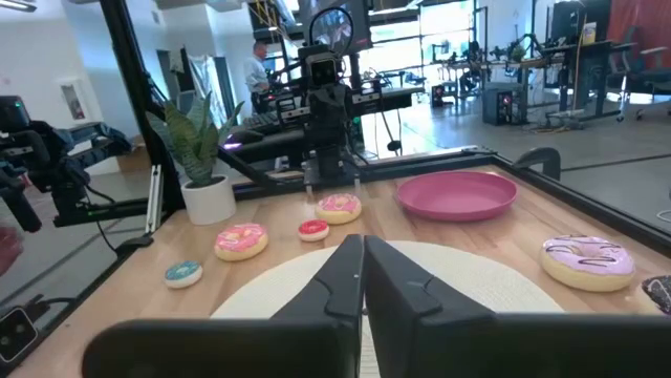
Compared with the jaws, the chocolate at pixel 653,287 is off to the right.
Relative to the jaws, the side-to-side position of the donut at pixel 588,263 is 24.8 centimeters right.
The approach depth from the fingertips to the chocolate at pixel 653,287 is about 15.6 centimeters.
For the fingertips to be even with the donut at pixel 588,263, the arm must advance 20.1 centimeters.
